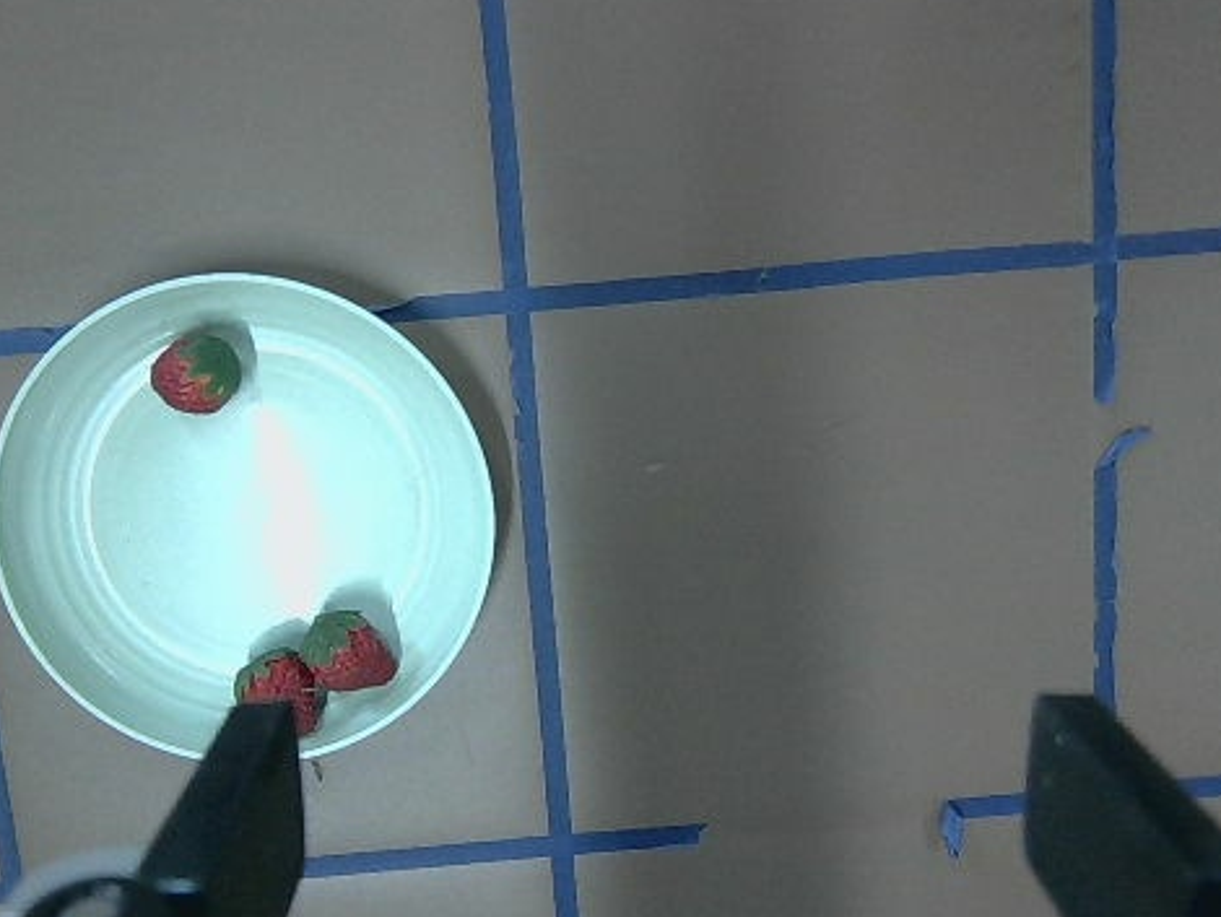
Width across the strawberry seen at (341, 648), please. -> About 2.8 cm, judging by the image.
